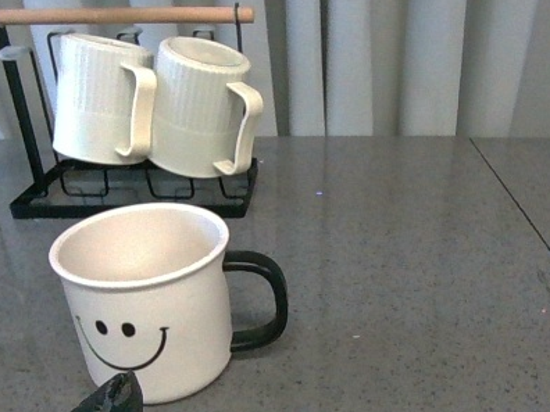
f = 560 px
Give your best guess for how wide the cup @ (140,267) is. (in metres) The cup @ (140,267): about 0.111 metres.
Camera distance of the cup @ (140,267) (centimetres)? Close to 34.8 centimetres.
